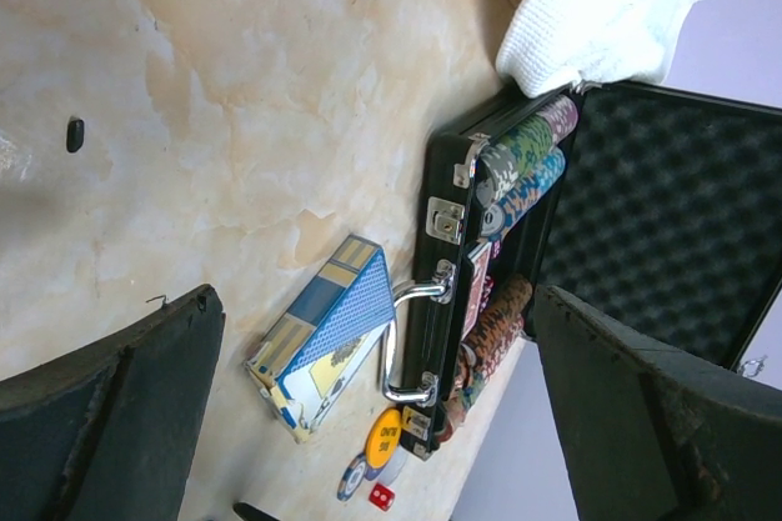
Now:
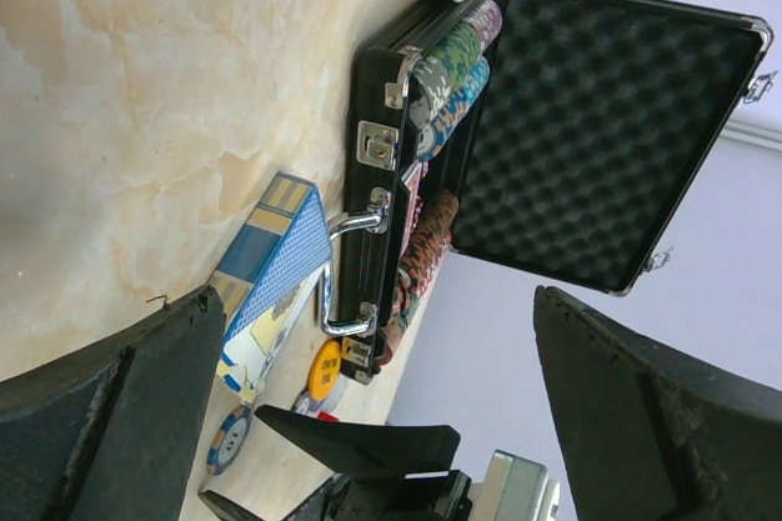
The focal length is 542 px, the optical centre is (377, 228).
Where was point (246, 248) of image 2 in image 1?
[314, 296]
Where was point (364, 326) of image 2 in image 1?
[424, 396]
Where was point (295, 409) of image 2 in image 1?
[350, 471]
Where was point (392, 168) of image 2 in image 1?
[457, 241]
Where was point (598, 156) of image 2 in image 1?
[679, 252]
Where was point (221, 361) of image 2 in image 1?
[279, 391]
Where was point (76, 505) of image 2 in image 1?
on the gripper
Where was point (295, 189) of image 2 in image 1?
[363, 249]
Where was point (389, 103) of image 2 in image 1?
[457, 182]
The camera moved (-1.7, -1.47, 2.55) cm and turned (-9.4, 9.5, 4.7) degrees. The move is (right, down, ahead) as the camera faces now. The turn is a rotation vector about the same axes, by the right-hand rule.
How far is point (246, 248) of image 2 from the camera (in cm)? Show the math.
Same point in image 1: (314, 296)
Lens distortion: small
Without the rotation = (314, 296) rotated by (9.4, -9.5, -4.7) degrees = (223, 216)
Disparity in y = 216 - 248 = -32 px
Pixels from centre = 216 - 228 = -12 px
Depth = (focal length × move down - pixels from centre × move ahead) / disparity = (542 × (-1.47) - (-12) × 2.55) / (-32) = (-796.74 - (-30.6)) / (-32) = -766.14 / (-32) = 23.9 cm
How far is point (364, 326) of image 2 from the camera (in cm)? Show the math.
Same point in image 1: (424, 396)
Lens distortion: small
Without the rotation = (424, 396) rotated by (9.4, -9.5, -4.7) degrees = (343, 302)
Disparity in y = 302 - 326 = -24 px
Pixels from centre = 302 - 228 = 74 px
Depth = (focal length × move down - pixels from centre × move ahead) / disparity = (542 × (-1.47) - 74 × 2.55) / (-24) = (-796.74 - 188.7) / (-24) = -985.44 / (-24) = 41.1 cm
